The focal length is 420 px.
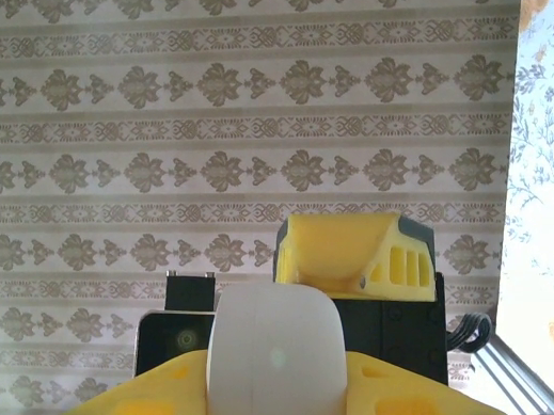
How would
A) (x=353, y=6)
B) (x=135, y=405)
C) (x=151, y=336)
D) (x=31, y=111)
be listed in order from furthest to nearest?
(x=31, y=111)
(x=353, y=6)
(x=151, y=336)
(x=135, y=405)

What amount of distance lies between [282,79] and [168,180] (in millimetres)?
256

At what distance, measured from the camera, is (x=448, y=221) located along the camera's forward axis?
0.69 m

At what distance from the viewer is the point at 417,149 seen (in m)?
0.68

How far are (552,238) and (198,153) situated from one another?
51.9cm

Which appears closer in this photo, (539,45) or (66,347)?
(539,45)

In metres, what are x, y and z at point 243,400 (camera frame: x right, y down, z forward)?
(-0.006, 0.036, 0.077)

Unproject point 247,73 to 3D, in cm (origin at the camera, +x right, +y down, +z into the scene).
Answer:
(-4.9, -21.7, 67.7)

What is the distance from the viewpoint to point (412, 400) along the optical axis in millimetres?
71

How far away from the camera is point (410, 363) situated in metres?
0.16

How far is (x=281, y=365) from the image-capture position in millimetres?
80

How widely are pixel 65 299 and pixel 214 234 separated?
1.040 ft

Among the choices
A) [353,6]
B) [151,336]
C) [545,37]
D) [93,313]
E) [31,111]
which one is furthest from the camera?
[93,313]

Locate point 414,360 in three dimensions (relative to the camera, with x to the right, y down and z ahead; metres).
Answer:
(0.052, 0.058, 0.158)

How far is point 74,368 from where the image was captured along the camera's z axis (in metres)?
0.79

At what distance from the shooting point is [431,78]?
2.156ft

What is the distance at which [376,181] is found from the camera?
2.261ft

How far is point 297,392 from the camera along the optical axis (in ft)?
0.26

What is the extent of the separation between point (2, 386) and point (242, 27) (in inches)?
32.70

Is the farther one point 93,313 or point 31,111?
point 93,313

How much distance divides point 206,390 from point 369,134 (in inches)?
25.14

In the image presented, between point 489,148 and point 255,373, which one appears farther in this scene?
point 489,148

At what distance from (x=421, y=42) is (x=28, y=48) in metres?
0.65
